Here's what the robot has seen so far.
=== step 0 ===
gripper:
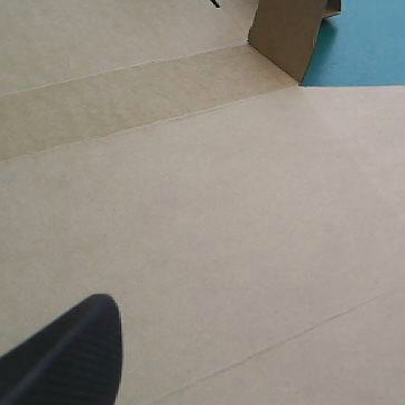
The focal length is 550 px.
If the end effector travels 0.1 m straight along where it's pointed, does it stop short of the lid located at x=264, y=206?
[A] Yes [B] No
A
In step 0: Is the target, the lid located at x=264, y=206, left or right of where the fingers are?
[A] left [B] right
A
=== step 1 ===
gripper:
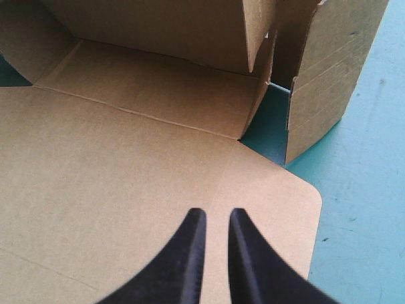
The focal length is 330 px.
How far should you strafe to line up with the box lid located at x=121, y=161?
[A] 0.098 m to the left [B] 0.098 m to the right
A
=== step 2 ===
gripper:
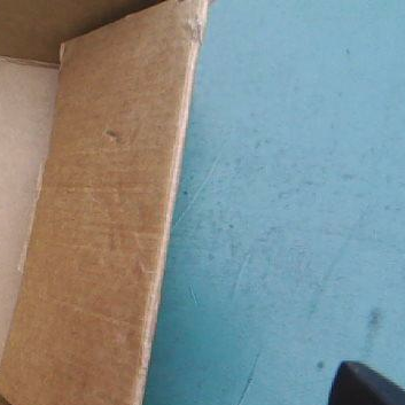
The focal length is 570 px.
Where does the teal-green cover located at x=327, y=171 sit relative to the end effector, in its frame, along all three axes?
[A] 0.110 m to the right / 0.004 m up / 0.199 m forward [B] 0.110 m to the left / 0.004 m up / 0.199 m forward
A
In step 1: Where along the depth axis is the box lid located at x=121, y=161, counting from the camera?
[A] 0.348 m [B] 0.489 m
A
